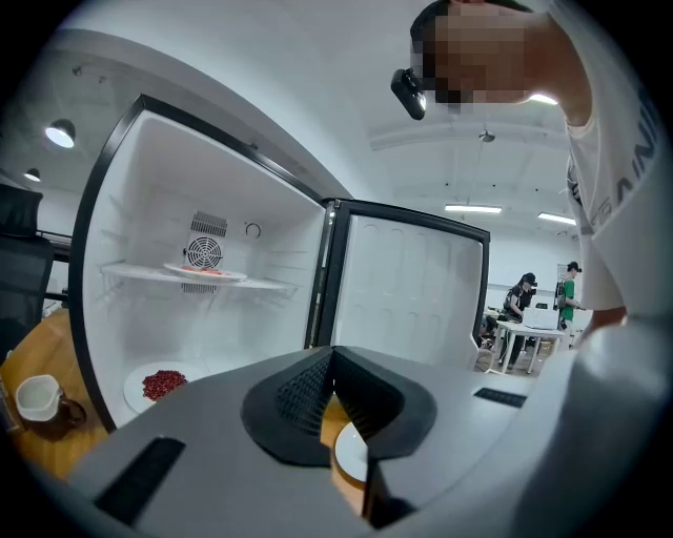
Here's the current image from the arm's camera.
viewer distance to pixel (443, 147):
1955 millimeters
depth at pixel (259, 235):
445 millimeters
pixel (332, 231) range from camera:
338 millimeters
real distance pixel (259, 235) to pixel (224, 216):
115 millimeters
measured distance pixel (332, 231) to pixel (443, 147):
3148 millimeters
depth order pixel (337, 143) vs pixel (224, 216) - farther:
pixel (337, 143)
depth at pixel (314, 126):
1294 millimeters
